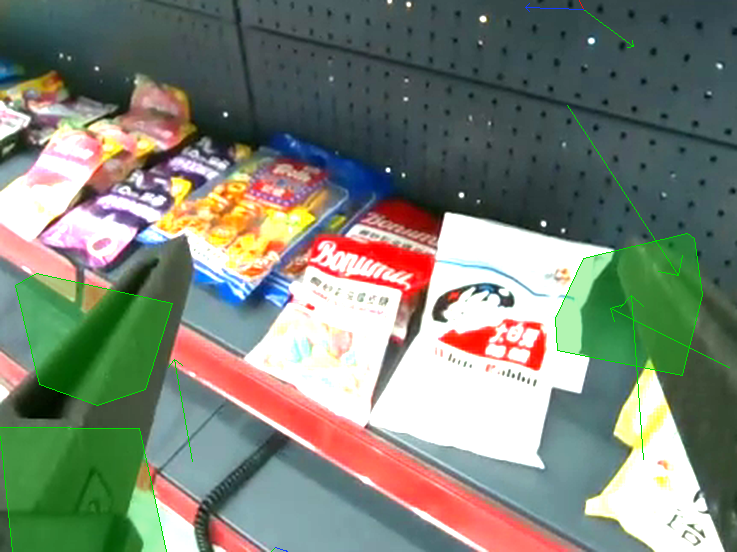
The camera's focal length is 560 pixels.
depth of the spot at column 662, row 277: 10.9cm
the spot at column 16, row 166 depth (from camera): 76.0cm
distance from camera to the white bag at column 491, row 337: 48.6cm
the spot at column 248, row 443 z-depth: 88.0cm
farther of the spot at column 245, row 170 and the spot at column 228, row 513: the spot at column 228, row 513
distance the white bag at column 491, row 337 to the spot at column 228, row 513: 53.8cm
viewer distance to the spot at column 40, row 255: 64.1cm
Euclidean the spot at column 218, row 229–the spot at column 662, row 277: 53.9cm
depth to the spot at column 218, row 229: 60.1cm
